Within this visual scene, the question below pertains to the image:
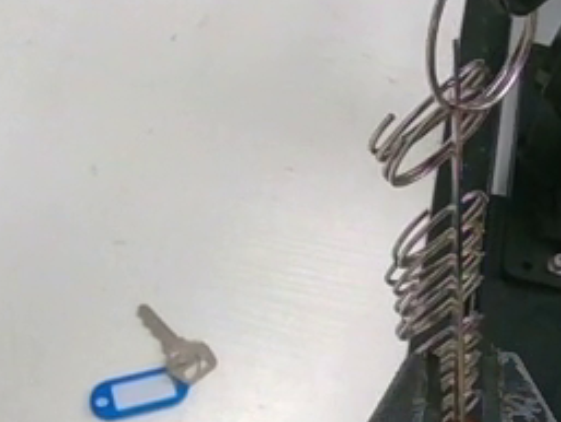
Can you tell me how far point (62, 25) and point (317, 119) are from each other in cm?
16.7

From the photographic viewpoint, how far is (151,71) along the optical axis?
621 mm

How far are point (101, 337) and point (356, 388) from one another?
136 millimetres

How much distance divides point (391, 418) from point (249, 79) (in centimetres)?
52.6

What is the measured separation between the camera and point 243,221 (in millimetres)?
566

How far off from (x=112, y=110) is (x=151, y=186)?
0.06 m

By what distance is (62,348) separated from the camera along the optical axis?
0.52 metres

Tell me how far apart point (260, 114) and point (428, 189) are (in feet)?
0.38

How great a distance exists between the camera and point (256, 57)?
0.64 metres

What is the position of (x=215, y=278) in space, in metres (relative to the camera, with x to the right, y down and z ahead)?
(-0.034, 0.038, 0.545)

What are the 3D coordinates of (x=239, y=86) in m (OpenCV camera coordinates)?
(-0.023, -0.078, 0.621)

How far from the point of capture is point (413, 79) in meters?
0.64

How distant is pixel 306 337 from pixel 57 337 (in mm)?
127

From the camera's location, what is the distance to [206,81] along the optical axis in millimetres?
622

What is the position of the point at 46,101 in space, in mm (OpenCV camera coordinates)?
(-133, -63, 600)

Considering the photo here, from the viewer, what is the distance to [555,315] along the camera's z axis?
550 millimetres

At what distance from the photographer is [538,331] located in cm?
54.3

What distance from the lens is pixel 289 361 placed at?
1.707 ft
